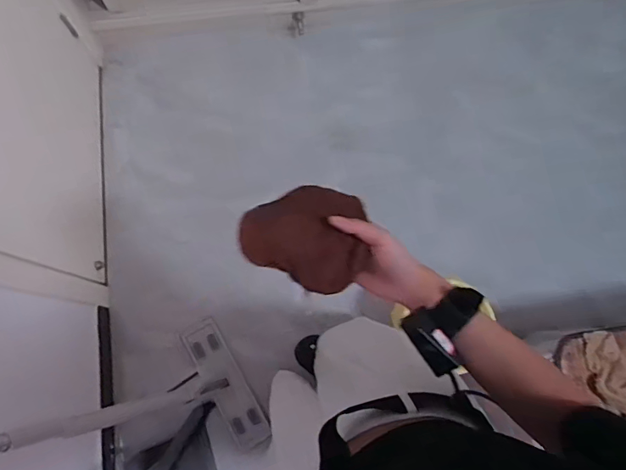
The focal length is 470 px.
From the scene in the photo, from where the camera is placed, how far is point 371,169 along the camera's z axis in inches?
76.93

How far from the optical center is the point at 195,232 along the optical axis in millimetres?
1747

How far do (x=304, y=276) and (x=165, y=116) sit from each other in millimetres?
1387

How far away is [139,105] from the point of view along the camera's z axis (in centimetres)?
167.3

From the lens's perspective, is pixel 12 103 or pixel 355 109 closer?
pixel 12 103

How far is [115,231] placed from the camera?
159.3cm

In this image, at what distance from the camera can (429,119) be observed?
169.7 centimetres

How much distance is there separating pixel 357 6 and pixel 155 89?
0.776 meters

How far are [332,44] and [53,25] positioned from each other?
925 mm

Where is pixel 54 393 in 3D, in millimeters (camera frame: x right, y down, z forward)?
(-622, 381, 1136)

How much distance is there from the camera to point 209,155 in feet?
5.944

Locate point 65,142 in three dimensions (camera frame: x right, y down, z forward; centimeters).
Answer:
(-76.7, -28.8, 146.2)

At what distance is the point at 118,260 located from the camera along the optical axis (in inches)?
61.07

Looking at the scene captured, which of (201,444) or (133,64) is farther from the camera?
(133,64)

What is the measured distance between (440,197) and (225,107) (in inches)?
38.11

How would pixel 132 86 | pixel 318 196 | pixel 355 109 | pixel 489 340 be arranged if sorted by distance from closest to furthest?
pixel 489 340
pixel 318 196
pixel 132 86
pixel 355 109

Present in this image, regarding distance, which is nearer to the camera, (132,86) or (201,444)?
(201,444)

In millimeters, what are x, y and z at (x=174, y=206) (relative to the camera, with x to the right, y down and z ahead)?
(-507, -104, 1721)

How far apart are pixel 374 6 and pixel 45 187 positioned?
119.8cm

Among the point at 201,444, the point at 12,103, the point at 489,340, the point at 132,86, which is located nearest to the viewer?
the point at 489,340

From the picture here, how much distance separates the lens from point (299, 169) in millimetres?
2042

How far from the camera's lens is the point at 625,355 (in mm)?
1069

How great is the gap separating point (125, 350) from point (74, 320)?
0.256 meters
